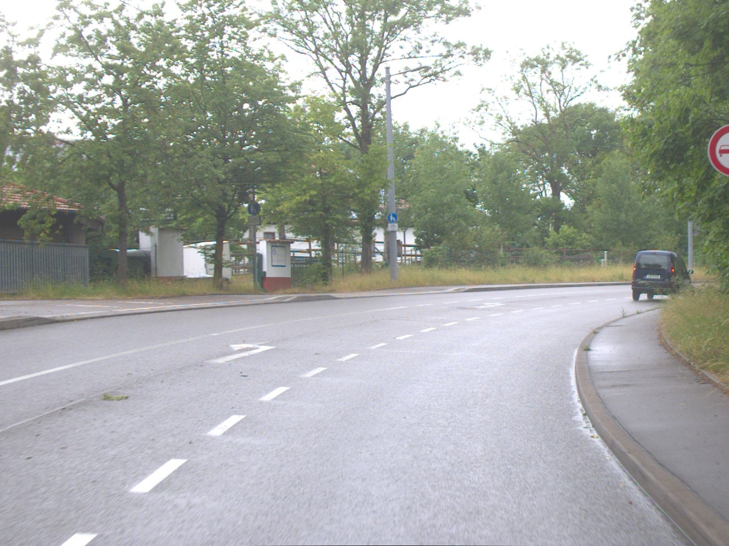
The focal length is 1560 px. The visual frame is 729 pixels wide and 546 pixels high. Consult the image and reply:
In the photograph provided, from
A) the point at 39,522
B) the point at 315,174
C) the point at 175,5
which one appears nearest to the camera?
the point at 39,522

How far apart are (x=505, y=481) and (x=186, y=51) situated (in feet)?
103

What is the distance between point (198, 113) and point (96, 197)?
3.91 meters

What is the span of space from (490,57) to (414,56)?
14.2ft

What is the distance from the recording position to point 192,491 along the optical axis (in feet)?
32.1

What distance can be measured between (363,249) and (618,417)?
57385mm

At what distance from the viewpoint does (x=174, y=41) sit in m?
41.3

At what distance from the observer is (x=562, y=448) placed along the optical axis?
1245 cm

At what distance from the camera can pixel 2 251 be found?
3963cm

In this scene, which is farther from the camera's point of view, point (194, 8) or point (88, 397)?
point (194, 8)

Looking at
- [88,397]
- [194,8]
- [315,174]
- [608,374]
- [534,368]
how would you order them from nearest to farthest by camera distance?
[88,397] → [608,374] → [534,368] → [194,8] → [315,174]

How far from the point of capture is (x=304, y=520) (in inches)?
351

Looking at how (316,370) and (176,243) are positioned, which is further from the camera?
(176,243)

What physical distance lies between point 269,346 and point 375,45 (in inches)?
1502

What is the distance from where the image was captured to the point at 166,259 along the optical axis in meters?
50.2

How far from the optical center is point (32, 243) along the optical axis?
137 feet

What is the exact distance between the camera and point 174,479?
34.2 feet

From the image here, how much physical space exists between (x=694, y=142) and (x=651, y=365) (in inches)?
175

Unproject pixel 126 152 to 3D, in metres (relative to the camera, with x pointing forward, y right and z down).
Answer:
(39.78, -6.06, -3.06)

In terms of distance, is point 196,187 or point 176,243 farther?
point 176,243

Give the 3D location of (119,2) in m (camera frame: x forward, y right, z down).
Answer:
(41.58, -6.52, -7.16)

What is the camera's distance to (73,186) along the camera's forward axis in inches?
1583

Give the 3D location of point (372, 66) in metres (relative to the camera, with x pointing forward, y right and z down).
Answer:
(64.55, 0.33, -8.48)
